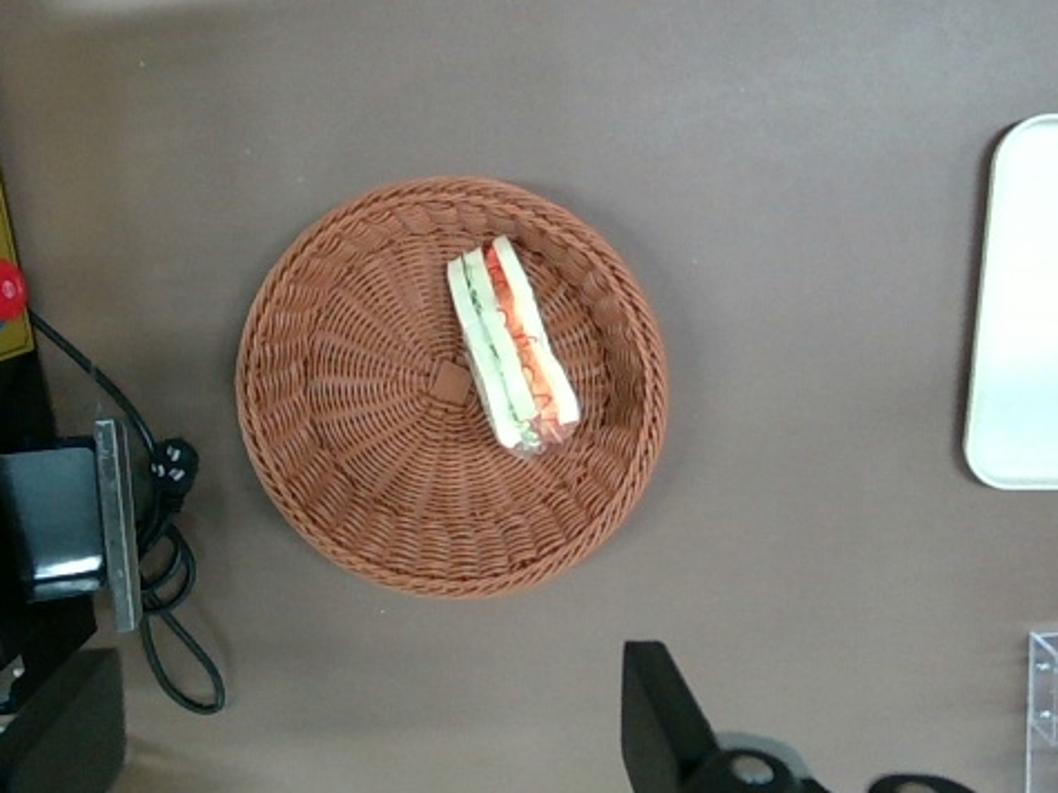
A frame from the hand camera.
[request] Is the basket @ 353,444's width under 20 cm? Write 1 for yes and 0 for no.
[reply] 0
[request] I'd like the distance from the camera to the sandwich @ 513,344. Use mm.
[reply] 538 mm
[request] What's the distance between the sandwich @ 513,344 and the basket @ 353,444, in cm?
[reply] 15.9 cm
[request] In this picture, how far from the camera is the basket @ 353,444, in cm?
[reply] 62.3 cm
